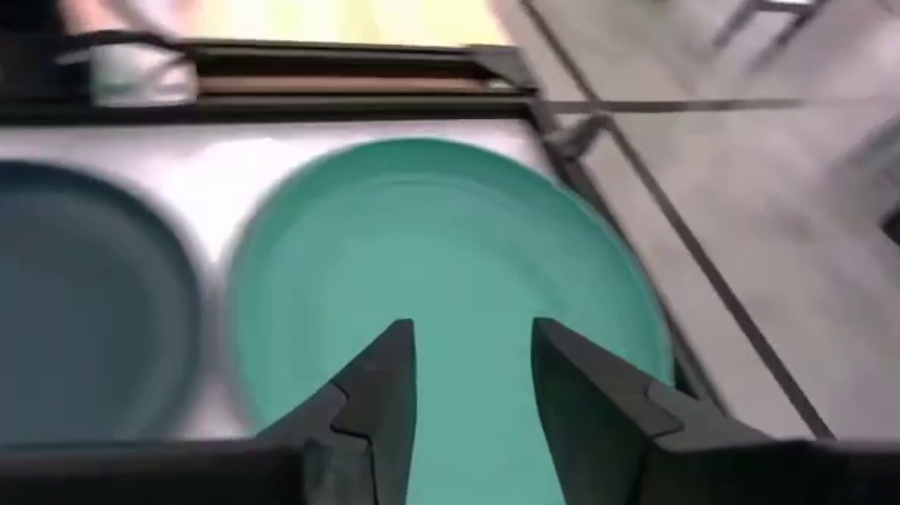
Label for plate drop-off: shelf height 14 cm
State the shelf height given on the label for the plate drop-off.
The shelf height on the label is 14 cm.
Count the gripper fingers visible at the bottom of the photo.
Two fingers
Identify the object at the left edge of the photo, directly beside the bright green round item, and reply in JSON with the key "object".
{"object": "dark blue-grey plate"}
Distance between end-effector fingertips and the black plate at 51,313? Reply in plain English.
Straight-line range from the fingertips to the black plate at 51,313: 23 cm.
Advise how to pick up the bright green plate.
Grip it gently by its rim and keep it level while lifting.
